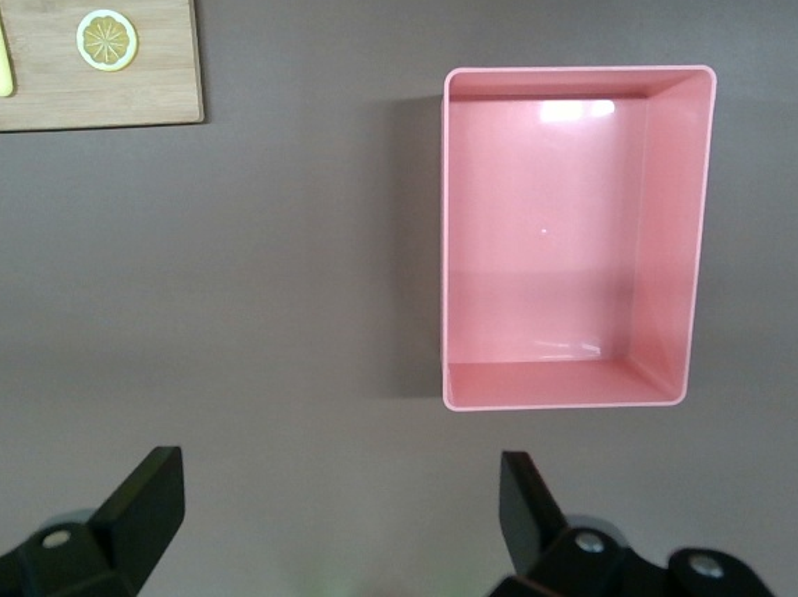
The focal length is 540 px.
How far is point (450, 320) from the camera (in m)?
0.617
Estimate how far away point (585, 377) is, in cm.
58.8
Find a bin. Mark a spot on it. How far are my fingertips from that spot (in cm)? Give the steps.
Where the fingertips would meet: at (346, 461), depth ≈ 16.4 cm
Bin: at (568, 238), depth ≈ 60.0 cm
Ahead = object depth − fingertip depth = 60.0 − 16.4 = 43.6 cm
Right of the fingertips ≈ 21.9 cm
Down from the fingertips ≈ -8.9 cm
Straight-line distance = √(ahead² + right² + down²) = √(43.6² + 21.9² + (-8.9)²) = 49.6 cm
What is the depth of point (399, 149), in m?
0.580
